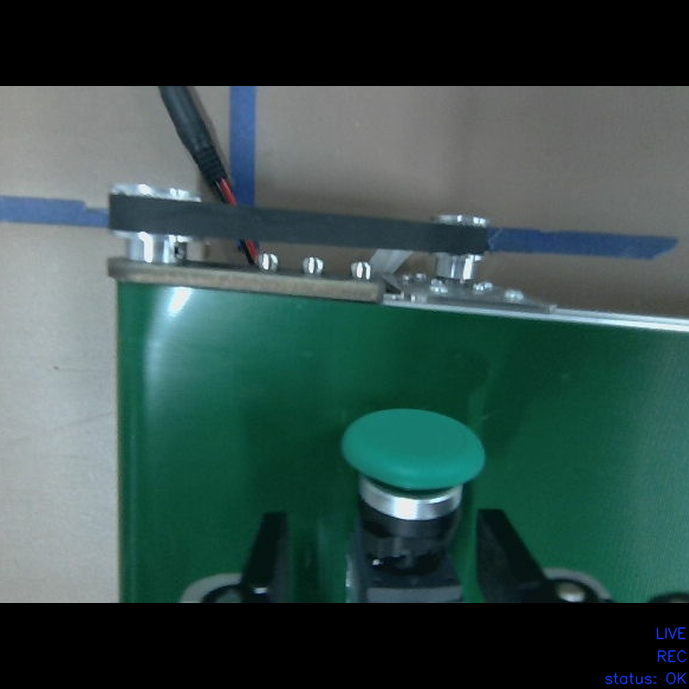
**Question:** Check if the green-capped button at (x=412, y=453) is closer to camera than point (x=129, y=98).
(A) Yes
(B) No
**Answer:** (A) Yes

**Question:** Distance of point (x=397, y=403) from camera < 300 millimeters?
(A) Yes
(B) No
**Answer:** (A) Yes

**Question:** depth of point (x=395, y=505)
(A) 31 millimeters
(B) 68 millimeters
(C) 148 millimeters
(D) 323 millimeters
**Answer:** (C) 148 millimeters

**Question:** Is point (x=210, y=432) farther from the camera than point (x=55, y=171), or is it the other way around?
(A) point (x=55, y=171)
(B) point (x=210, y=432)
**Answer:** (A) point (x=55, y=171)

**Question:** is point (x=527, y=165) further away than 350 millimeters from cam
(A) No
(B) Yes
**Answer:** (A) No

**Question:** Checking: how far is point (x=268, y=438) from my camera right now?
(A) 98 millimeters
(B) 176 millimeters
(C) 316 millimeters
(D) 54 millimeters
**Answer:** (B) 176 millimeters

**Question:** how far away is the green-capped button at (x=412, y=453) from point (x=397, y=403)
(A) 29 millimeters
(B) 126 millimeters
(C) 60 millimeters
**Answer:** (A) 29 millimeters

